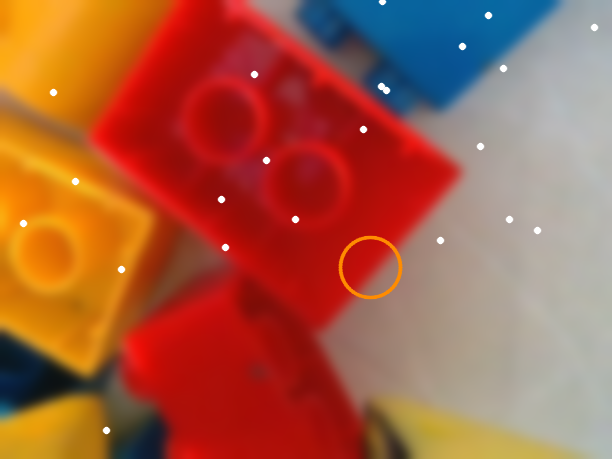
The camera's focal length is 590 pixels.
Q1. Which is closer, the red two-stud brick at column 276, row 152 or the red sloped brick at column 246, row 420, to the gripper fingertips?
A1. the red sloped brick

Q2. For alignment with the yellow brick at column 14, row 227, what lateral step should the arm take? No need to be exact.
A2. left 0.04m

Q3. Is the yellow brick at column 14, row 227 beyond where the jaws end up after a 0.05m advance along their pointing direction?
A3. no

